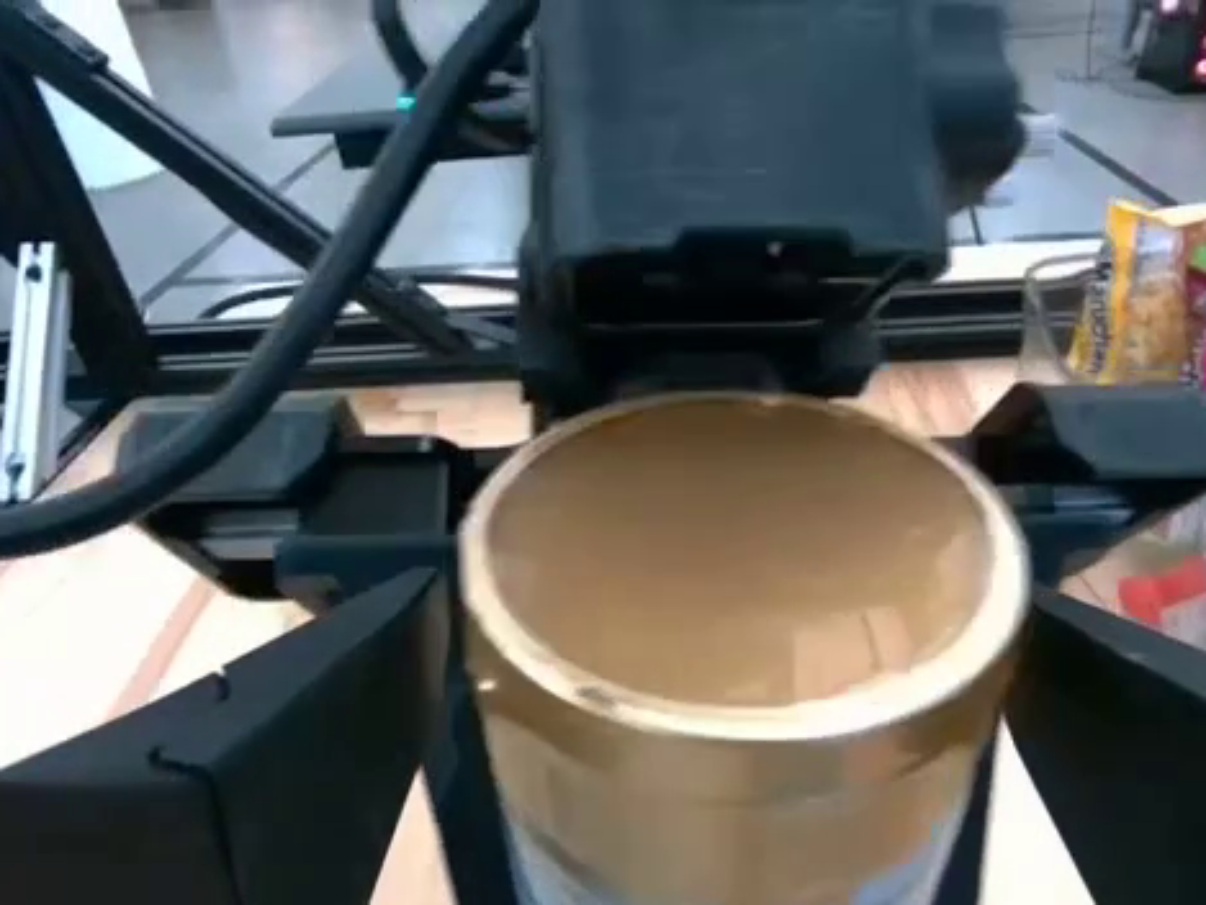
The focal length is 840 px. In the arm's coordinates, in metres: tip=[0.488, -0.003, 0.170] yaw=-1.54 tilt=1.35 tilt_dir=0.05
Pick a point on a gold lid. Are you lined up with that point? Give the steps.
Gold lid: at (741, 597)
Spot straight below the gripper: (725, 610)
Offset right in the image ~ 0.002 m
Offset up in the image ~ -0.009 m
Image right, in the arm's axes = (cos(yaw), sin(yaw)) = (cos(-1.54), sin(-1.54)) = (0.031, -1.000)
Image up, in the arm's axes = (-sin(yaw), cos(yaw)) = (1.000, 0.031)
Move = offset right * image right + offset up * image up = 0.002 * (0.031, -1.000) + (-0.009) * (1.000, 0.031) = (-0.009, -0.002) m
Target = tip + move = (0.488, -0.003) + (-0.009, -0.002) = (0.479, -0.005) m
Distance to move = sqrt((-0.009)**2 + (-0.002)**2) = 0.009 m
Lined up (within 0.02 m)? 0.009 < 0.02, so yes
